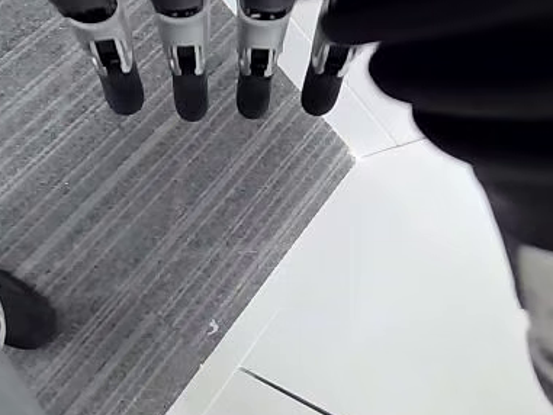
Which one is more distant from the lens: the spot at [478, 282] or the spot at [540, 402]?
The spot at [478, 282] lies farther out.

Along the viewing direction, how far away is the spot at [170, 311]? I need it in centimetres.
Roughly 60.4 centimeters.

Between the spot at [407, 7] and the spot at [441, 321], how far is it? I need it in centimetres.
I'd say 35.3 centimeters.

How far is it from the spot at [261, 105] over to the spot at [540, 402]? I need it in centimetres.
approx 24.2 centimeters

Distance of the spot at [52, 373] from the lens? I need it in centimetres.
About 53.2 centimeters.

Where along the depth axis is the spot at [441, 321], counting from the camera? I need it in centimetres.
Depth: 37.6 centimeters.

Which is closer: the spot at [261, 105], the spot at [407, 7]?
The spot at [407, 7] is the nearer one.

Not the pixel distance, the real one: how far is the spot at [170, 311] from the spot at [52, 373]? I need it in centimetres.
Close to 15.5 centimeters.

